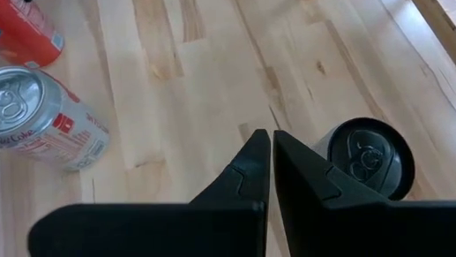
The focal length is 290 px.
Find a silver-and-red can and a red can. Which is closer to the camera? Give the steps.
Silver-and-red can: pixel (33, 120), depth ≈ 20.5 cm
Red can: pixel (11, 26), depth ≈ 28.4 cm
Comparison: 20.5 < 28.4
Answer: silver-and-red can
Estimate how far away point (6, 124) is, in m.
0.200
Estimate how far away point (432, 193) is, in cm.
32.4
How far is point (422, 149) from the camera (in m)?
0.344
